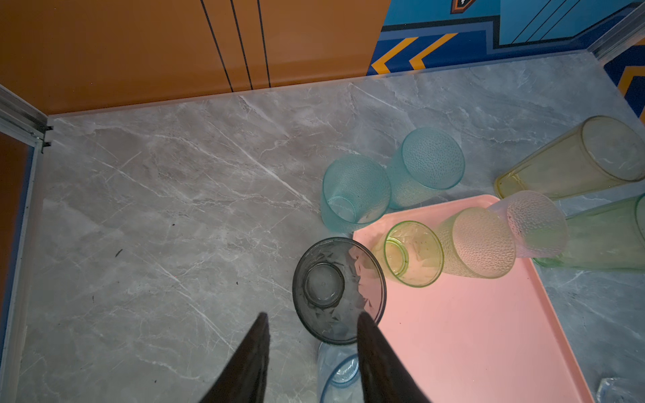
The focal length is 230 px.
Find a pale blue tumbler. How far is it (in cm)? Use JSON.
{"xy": [426, 167], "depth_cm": 26.7}
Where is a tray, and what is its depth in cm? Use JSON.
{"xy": [473, 333], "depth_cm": 32.1}
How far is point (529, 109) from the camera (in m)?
0.457
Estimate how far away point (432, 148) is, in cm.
27.5
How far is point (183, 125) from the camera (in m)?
0.386
